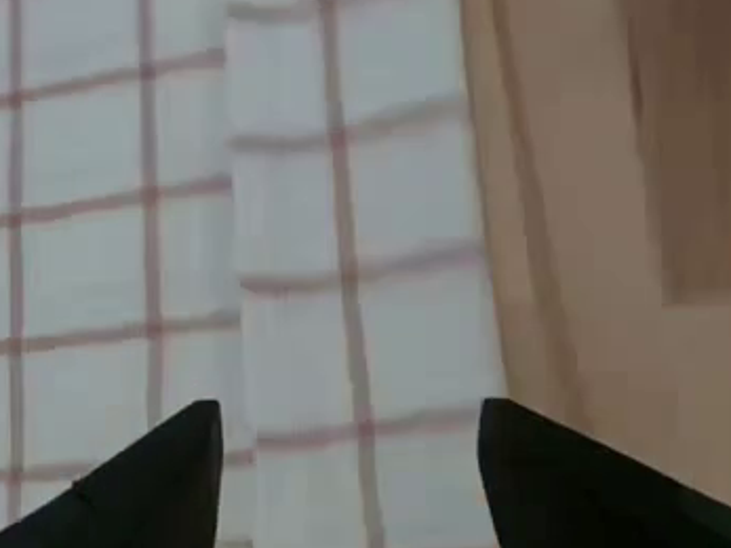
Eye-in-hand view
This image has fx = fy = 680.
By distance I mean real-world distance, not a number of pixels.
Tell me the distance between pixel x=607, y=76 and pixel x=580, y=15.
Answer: about 27 mm
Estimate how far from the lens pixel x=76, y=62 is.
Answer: about 305 mm
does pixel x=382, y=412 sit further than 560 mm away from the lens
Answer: no
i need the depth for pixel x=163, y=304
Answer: about 277 mm
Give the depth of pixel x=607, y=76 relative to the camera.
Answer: about 265 mm
